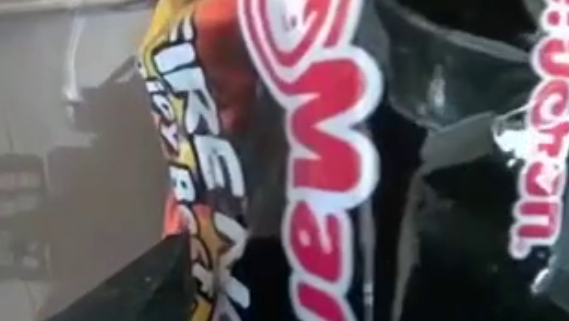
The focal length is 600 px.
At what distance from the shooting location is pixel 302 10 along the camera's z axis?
0.252 feet

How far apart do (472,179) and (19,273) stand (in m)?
0.127

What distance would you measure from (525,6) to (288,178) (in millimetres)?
35

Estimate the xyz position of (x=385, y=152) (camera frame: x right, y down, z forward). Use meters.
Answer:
(0.012, -0.001, 0.073)

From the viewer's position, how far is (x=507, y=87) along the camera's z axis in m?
0.070

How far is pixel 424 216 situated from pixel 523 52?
0.022 m

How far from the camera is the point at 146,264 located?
0.089 m

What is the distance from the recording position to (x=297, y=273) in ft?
0.265

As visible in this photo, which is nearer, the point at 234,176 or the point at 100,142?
the point at 234,176

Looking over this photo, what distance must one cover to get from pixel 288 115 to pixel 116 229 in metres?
0.096

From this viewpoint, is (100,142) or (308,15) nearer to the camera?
(308,15)

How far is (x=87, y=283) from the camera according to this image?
15.9 centimetres

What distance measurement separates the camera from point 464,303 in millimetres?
73

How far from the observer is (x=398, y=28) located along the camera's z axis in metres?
0.071

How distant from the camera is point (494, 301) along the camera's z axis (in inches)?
2.85

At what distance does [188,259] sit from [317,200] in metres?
0.031

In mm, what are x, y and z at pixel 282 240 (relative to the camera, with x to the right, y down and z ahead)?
(0, 11, 82)

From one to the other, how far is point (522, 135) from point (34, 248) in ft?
0.423

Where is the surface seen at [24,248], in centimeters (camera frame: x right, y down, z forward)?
(-6.9, 2.3, 15.5)

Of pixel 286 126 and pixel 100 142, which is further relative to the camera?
pixel 100 142

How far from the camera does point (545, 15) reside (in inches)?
2.71
